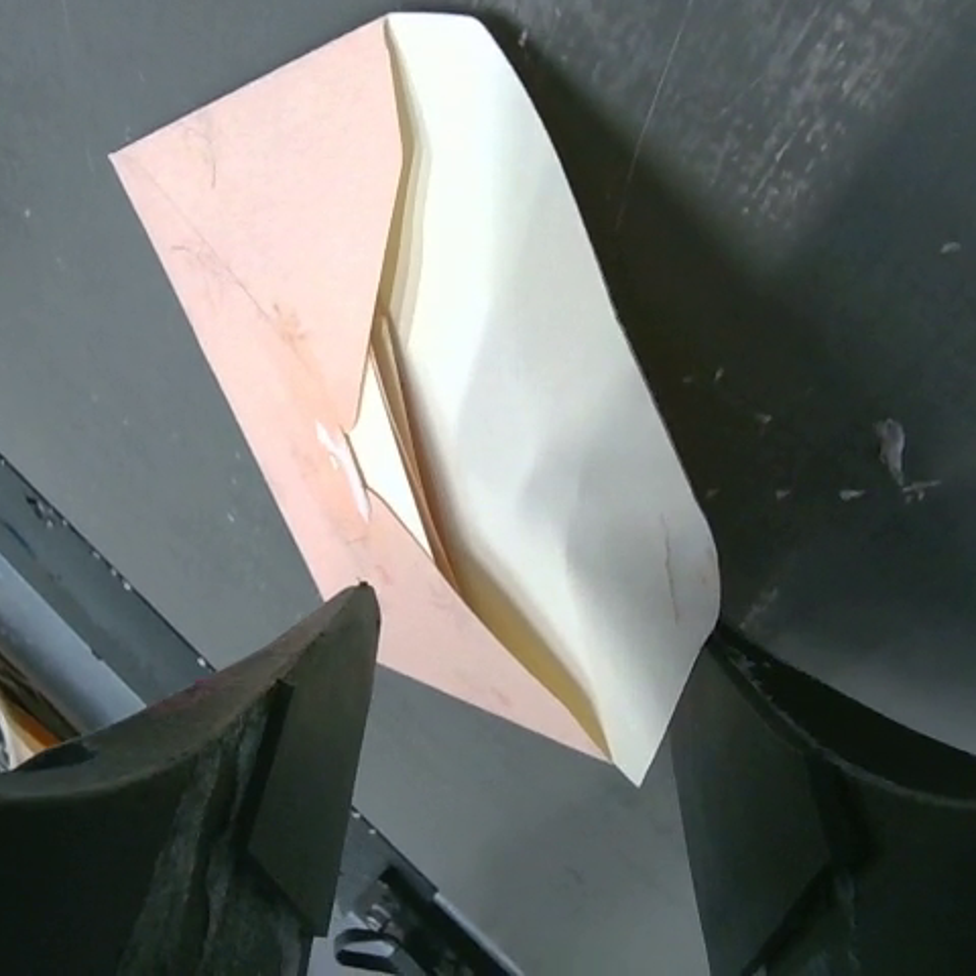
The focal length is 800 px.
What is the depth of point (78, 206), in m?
0.222
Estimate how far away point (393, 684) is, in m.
0.262
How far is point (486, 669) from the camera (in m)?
0.206
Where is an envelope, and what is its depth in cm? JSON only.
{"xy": [362, 222], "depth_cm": 15.5}
